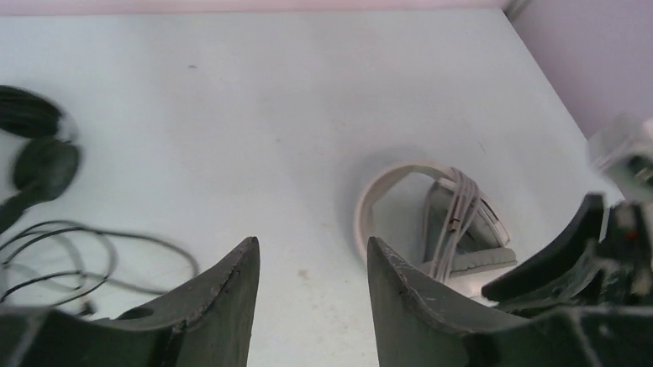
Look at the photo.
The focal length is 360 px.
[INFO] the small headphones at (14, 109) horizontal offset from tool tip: 30.8 cm left
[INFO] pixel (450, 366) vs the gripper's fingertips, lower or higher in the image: lower
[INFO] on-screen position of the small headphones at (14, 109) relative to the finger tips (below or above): above
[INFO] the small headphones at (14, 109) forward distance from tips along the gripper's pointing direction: 22.5 cm
